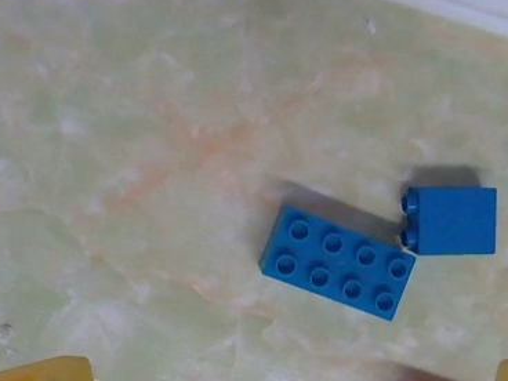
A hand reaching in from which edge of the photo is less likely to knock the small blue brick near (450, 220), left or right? Left.
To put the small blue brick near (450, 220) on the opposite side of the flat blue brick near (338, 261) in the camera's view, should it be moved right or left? Left.
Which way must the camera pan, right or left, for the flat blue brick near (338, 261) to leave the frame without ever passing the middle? Left.
